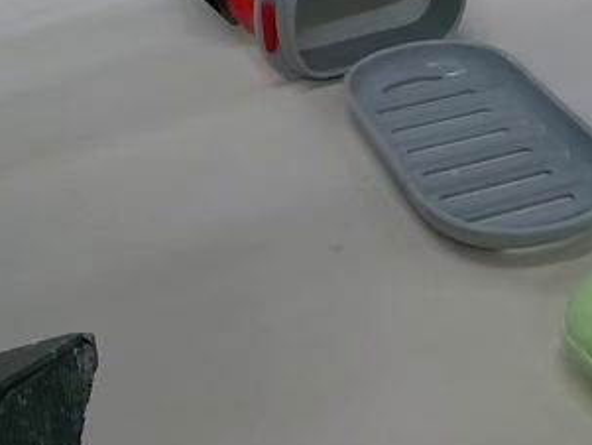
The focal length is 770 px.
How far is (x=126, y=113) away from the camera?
0.831ft

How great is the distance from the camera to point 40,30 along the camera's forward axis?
1.004ft

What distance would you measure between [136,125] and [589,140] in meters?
0.14

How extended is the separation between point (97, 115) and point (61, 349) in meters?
0.17

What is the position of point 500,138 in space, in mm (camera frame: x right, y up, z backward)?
(58, 23, -223)

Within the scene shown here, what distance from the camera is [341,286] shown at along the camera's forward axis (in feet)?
0.61

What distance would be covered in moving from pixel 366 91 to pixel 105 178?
3.30 inches

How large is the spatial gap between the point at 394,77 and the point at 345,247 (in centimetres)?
7.4

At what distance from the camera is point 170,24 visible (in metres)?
0.30

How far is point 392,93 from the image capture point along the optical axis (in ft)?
0.79

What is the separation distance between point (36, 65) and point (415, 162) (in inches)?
5.83

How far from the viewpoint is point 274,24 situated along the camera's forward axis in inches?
9.89

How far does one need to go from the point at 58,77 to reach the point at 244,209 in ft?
0.34

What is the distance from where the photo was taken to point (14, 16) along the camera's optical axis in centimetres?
31.8

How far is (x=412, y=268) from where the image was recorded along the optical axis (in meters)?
0.19

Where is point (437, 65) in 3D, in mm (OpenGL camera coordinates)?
(45, 49, -252)

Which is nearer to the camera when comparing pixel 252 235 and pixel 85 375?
pixel 85 375

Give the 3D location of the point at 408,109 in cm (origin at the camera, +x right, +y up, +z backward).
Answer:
(3.4, 3.3, -23.7)

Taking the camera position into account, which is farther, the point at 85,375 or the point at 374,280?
the point at 374,280

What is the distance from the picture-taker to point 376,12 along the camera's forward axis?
26.2 centimetres
